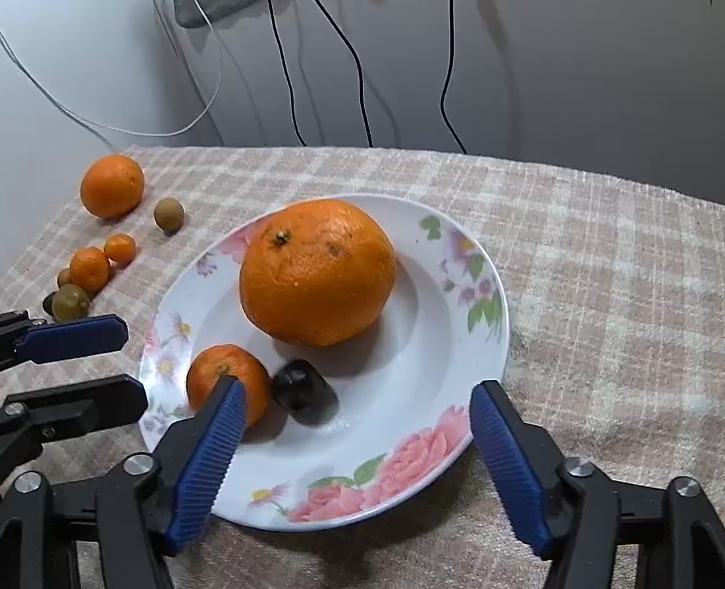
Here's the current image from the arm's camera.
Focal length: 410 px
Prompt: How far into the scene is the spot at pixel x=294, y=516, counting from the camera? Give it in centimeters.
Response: 12.5 cm

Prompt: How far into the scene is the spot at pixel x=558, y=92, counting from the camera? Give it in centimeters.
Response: 36.2 cm

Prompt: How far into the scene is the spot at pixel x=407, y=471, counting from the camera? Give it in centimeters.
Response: 13.1 cm

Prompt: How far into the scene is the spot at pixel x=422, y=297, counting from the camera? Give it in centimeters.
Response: 19.7 cm

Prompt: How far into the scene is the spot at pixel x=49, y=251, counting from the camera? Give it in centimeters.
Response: 36.5 cm

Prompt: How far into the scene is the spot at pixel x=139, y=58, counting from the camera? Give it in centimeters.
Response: 47.0 cm

